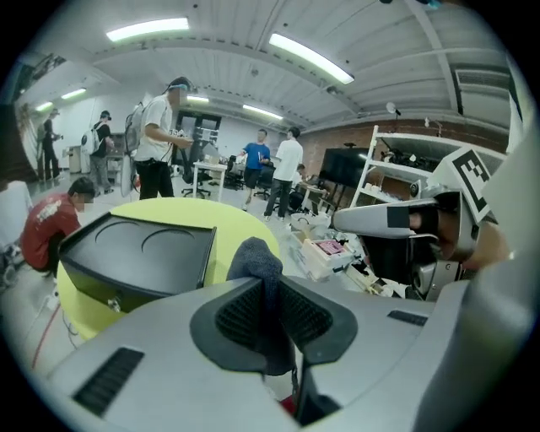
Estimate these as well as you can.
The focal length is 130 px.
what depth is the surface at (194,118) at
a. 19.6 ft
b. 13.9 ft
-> b
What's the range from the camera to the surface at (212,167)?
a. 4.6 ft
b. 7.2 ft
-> b
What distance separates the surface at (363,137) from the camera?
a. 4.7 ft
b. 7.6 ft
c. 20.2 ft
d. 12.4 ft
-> b
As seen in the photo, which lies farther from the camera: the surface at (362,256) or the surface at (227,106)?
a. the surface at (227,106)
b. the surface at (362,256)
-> a
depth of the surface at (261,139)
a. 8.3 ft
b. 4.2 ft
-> a
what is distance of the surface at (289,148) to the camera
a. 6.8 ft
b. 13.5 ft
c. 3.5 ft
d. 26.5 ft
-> a
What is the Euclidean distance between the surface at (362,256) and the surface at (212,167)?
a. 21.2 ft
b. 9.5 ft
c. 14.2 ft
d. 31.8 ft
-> b
